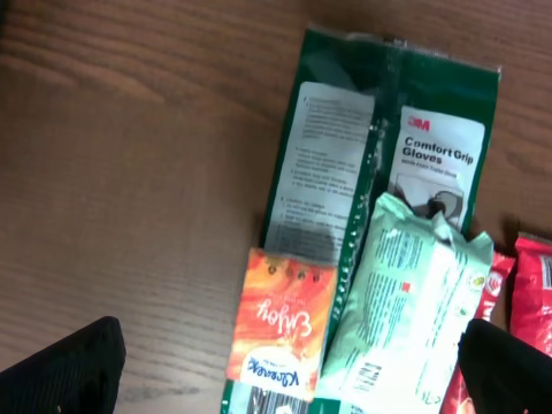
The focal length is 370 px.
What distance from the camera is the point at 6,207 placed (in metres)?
0.25

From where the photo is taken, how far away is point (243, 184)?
0.25 metres

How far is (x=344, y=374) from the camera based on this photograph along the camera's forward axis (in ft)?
0.69

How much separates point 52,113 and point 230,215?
0.446ft

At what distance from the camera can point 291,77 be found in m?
0.25

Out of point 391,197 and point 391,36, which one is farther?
point 391,36

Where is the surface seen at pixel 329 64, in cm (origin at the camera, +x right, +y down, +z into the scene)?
(3.6, -9.6, 25.1)

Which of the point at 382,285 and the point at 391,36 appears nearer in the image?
the point at 382,285

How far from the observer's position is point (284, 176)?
24.1 centimetres

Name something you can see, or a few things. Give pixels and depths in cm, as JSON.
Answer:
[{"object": "pale green wipes packet", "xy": [407, 300], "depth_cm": 20.7}, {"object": "orange tissue packet", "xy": [286, 322], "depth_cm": 20.1}]

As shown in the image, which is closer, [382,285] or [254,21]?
[382,285]

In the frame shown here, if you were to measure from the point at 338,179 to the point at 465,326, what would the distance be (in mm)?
114

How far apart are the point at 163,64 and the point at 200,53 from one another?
26mm

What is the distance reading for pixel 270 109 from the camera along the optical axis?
252 mm

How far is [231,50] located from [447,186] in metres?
0.17

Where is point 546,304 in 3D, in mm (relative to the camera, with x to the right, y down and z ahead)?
(161, 58, 214)

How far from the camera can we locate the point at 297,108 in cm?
24.6

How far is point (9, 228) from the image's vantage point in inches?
9.64
